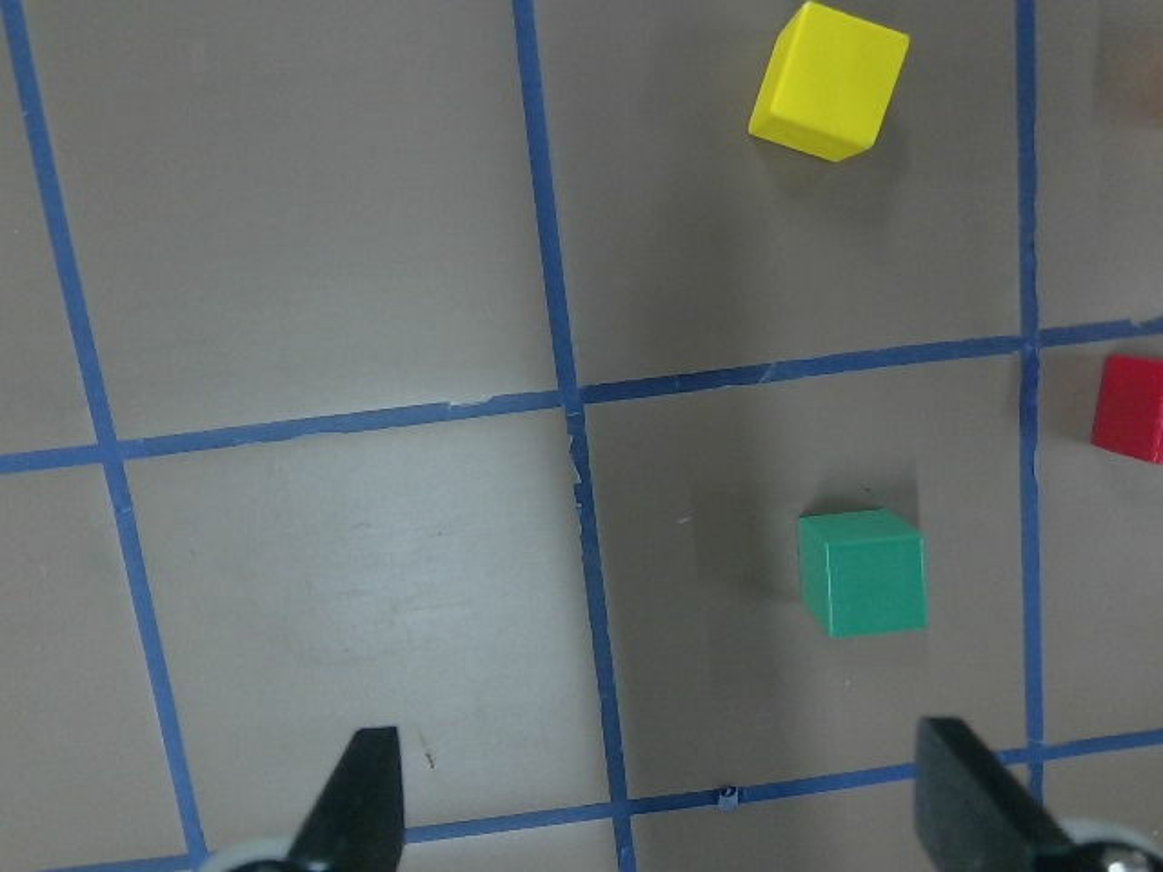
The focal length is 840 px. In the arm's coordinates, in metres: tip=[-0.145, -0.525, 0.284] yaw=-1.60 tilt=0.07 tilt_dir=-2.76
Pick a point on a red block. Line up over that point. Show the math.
Red block: pixel (1129, 418)
Spot straight below the gripper: (594, 454)
Error right in the picture ≈ 0.276 m
Error up in the picture ≈ 0.018 m
Picture right, in the arm's axes = (cos(yaw), sin(yaw)) = (cos(-1.60), sin(-1.60)) = (-0.029, -1.000)
Picture up, in the arm's axes = (-sin(yaw), cos(yaw)) = (1.000, -0.029)
Move = error right · picture right + error up · picture up = 0.276 · (-0.029, -1.000) + 0.018 · (1.000, -0.029) = (0.010, -0.277) m
Target = tip + move = (-0.145, -0.525) + (0.010, -0.277) = (-0.135, -0.802) m
Length of the move = √(0.010² + (-0.277)²) = 0.277 m
Lined up before moving (within 0.02 m)? 0.277 ≥ 0.02, so no
